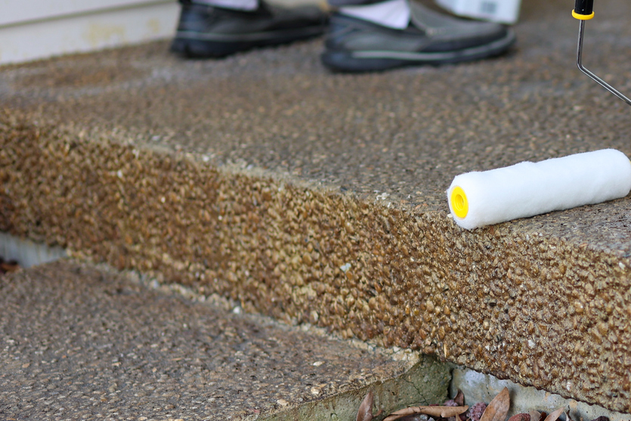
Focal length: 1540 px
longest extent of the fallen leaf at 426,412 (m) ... 0.1
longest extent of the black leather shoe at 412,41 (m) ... 0.3
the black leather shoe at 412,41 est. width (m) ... 0.1
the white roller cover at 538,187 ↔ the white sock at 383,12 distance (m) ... 0.9
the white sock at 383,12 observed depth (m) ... 2.6
